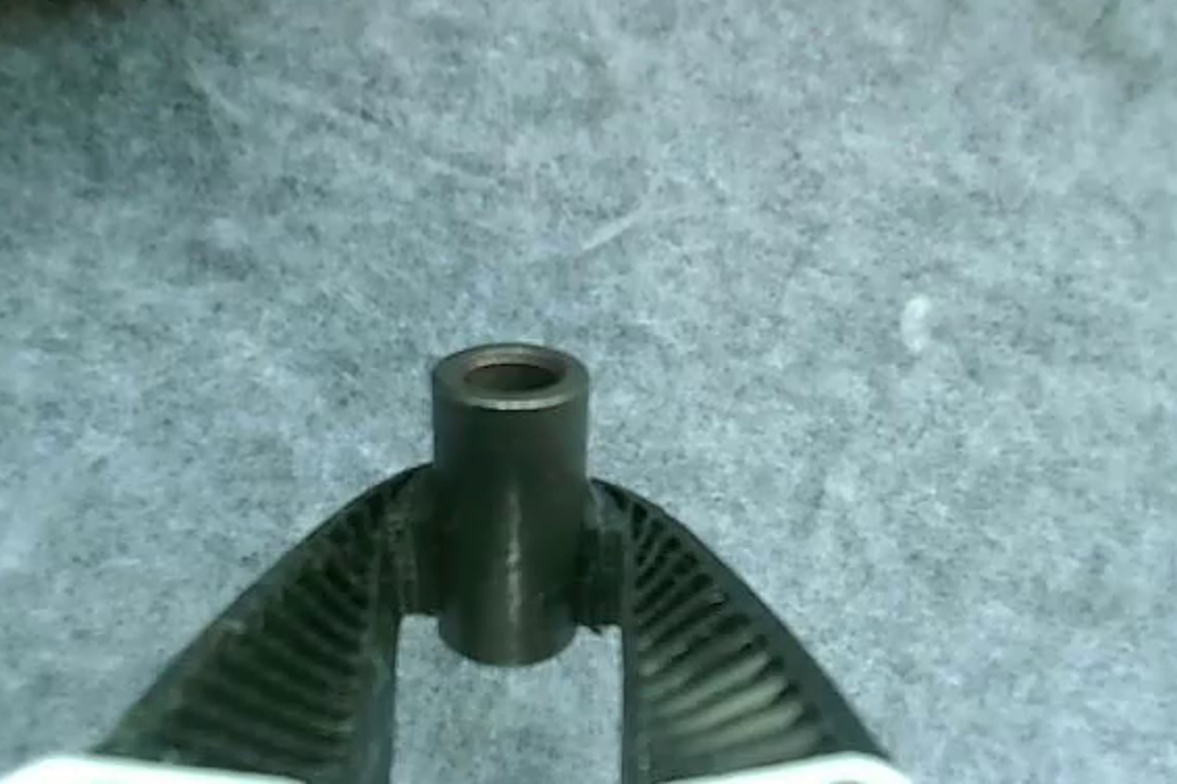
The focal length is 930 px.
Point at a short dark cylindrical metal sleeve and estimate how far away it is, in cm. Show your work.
Pixel: (508, 402)
Endpoints: (510, 346), (510, 664)
Apparent size = 664 - 346 = 318 px
Actual size ~ 3.9 cm
Distance from the camera = focal length * actual size / apparent size = 930 * 3.9 / 318 = 11.4 cm
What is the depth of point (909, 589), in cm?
15.8
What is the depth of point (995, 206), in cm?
16.2
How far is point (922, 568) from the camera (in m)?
0.16
